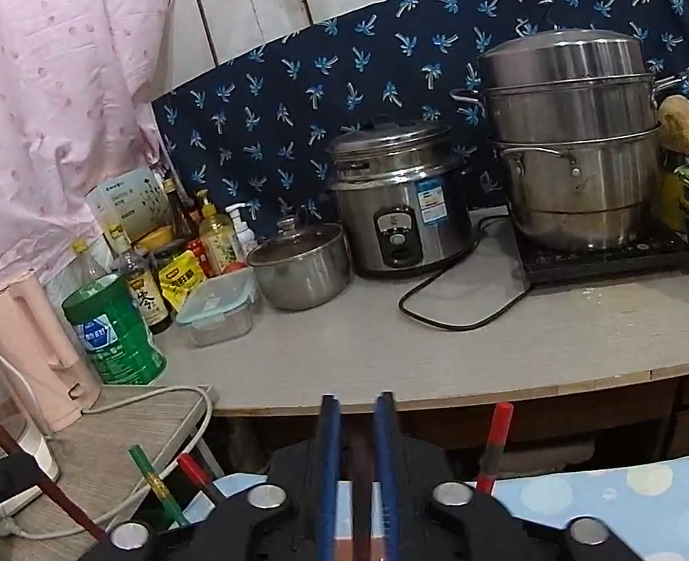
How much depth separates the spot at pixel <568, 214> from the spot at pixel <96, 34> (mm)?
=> 214 mm
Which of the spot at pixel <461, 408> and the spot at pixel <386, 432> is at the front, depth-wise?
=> the spot at pixel <386, 432>
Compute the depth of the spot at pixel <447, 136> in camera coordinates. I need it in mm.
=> 753 mm
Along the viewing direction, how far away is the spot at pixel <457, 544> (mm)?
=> 64 mm
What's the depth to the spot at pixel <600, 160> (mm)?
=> 516 mm
